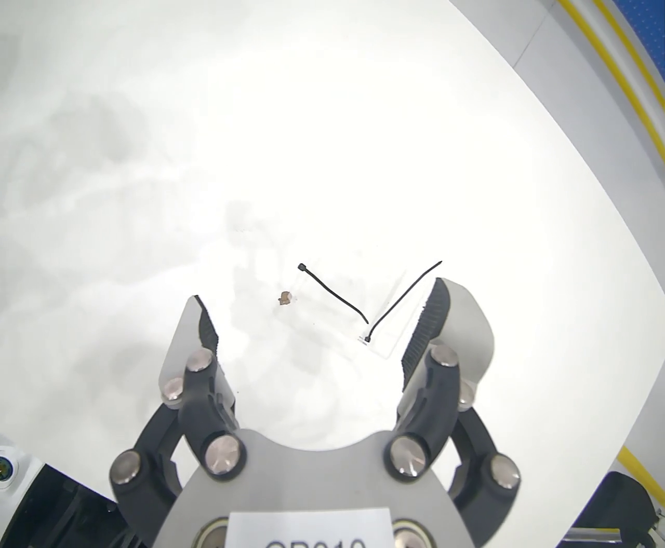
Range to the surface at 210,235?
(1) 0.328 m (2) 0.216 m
2
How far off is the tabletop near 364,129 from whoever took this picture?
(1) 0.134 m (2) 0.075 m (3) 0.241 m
3
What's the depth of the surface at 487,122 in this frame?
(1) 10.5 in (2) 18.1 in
1
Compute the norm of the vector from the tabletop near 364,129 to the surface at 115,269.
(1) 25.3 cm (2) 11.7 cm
1
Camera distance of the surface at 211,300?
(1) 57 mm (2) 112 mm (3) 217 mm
3
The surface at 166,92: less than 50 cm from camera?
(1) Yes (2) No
1
